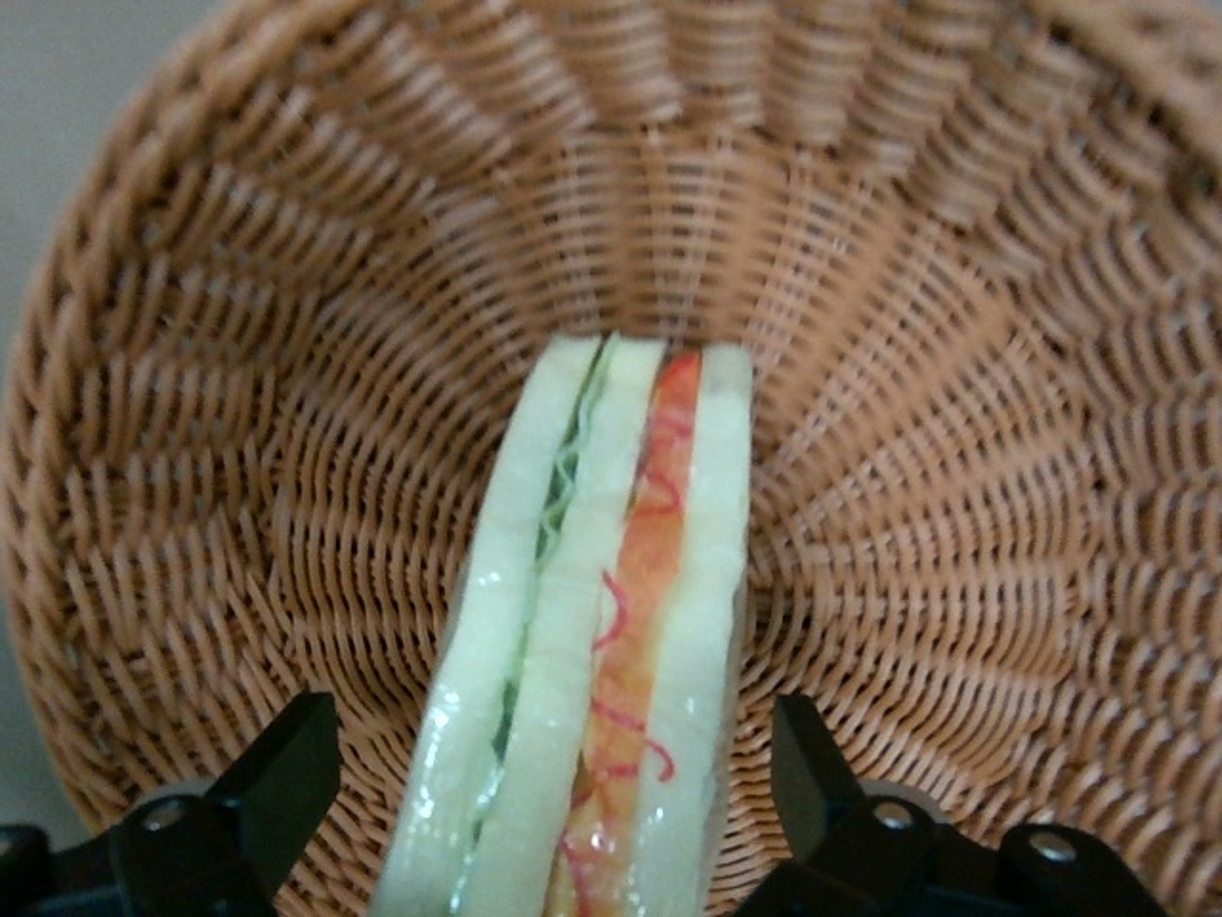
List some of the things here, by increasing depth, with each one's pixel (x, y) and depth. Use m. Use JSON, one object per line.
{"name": "packaged sandwich", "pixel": [571, 749], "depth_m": 0.120}
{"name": "brown wicker basket", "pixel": [273, 352], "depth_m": 0.187}

